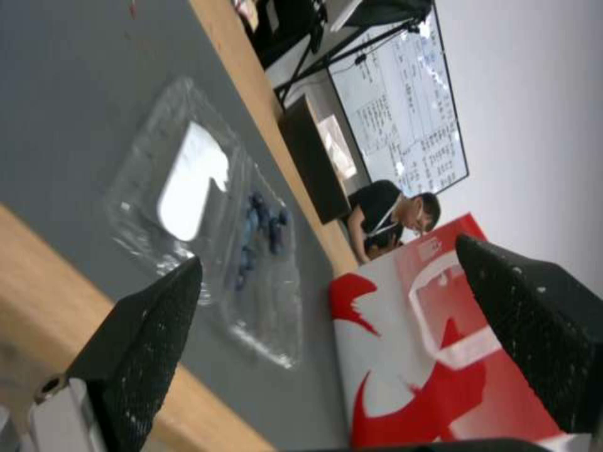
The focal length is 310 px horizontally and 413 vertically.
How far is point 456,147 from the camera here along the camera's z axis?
2.772 metres

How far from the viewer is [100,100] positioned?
0.777 feet

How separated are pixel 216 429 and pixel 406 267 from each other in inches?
15.86

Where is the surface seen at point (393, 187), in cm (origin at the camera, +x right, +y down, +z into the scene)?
(64.3, -21.4, 212.8)

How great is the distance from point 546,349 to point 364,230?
2.114m

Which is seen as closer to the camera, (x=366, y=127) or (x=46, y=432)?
(x=46, y=432)

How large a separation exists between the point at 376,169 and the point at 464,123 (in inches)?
30.95

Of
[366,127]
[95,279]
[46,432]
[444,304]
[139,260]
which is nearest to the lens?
[46,432]

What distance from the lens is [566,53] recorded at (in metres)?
2.341

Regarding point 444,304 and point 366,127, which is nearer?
point 444,304

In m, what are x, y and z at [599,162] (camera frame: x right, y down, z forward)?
(2.664, -0.443, 2.697)

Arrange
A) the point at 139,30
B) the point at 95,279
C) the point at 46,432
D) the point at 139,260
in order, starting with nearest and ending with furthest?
the point at 46,432
the point at 95,279
the point at 139,260
the point at 139,30

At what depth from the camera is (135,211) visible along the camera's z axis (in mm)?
232

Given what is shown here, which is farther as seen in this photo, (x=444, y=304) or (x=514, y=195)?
(x=514, y=195)

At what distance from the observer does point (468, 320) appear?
43.3 cm

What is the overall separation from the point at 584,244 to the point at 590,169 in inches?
26.97

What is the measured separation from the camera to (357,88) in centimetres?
251.3

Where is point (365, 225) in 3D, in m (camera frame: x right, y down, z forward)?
(0.451, -0.017, 2.136)

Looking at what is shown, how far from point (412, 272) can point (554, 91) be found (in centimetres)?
283.2

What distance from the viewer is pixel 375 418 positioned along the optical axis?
45.3cm

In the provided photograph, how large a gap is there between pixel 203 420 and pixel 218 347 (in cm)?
5.1

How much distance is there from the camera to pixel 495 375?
398mm

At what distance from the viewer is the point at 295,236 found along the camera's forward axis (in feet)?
1.792
